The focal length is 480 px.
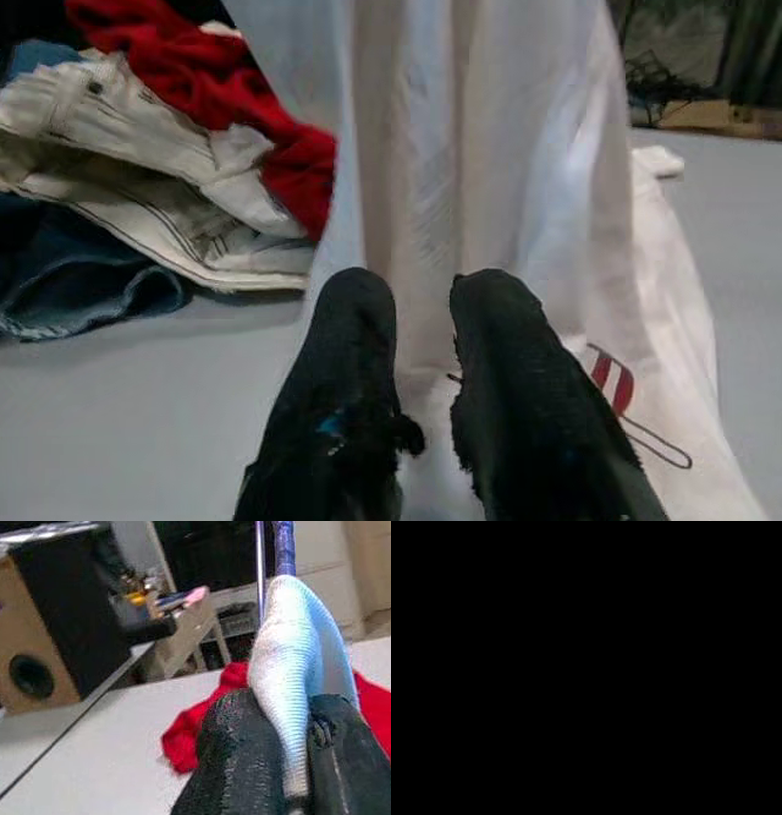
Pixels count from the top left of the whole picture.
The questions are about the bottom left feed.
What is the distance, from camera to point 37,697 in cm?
108.4

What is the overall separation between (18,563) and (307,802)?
0.98m

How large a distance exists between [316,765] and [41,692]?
1069 mm

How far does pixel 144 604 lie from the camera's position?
1438mm

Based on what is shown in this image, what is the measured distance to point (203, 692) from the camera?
0.88 meters

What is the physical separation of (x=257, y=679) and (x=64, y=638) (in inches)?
39.23

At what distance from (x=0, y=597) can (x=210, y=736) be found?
3.325ft

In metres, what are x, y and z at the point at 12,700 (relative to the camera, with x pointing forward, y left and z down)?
(1.114, 0.412, 0.075)

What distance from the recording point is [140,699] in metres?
0.96

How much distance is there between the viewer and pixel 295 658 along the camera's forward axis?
7.9 centimetres

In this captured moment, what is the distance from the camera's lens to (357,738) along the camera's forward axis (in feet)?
0.23

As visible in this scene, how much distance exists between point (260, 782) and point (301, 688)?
0.02 metres

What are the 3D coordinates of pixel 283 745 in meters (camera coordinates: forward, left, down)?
(0.071, -0.013, 0.012)

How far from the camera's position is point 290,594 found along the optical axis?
89mm

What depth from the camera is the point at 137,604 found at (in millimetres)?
1404

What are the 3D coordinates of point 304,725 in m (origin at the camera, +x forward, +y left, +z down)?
(0.074, -0.017, 0.009)

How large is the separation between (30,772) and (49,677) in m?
0.28

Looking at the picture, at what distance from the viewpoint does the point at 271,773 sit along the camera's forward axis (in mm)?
65
